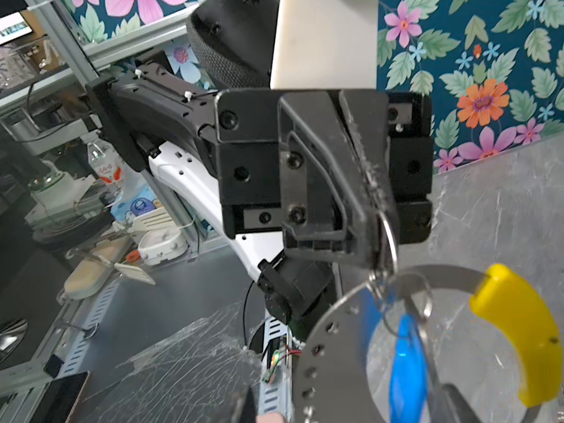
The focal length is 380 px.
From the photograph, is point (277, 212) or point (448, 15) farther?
point (448, 15)

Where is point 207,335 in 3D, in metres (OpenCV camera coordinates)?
(-0.109, 0.181, 0.629)

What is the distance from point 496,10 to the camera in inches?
23.30

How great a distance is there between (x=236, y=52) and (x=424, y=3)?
516 millimetres

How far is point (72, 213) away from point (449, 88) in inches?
42.02

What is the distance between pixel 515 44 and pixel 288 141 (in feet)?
2.251

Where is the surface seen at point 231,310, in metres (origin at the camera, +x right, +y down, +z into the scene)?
(-0.075, 0.150, 0.648)

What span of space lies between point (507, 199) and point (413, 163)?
49.7 cm

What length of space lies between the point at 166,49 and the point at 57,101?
0.848ft

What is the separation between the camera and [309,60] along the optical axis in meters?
0.165

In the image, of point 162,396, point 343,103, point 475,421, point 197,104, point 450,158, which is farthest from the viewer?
point 450,158

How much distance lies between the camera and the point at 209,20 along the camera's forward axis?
0.734 ft

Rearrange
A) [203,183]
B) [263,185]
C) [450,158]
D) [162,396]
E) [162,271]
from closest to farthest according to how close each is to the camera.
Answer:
[263,185] → [203,183] → [162,396] → [450,158] → [162,271]

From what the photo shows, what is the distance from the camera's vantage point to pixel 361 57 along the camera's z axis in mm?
163

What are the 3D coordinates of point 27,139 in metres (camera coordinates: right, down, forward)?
(-0.484, -0.134, 0.816)

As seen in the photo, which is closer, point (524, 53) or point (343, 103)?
point (343, 103)

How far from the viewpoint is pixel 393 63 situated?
2.141 ft

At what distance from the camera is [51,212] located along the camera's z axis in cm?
119.7

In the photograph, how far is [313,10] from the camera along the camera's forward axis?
15.3 centimetres

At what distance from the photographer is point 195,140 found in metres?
0.344

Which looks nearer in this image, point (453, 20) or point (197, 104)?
point (197, 104)

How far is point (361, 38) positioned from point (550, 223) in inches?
20.06

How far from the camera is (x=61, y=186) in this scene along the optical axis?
1231 millimetres
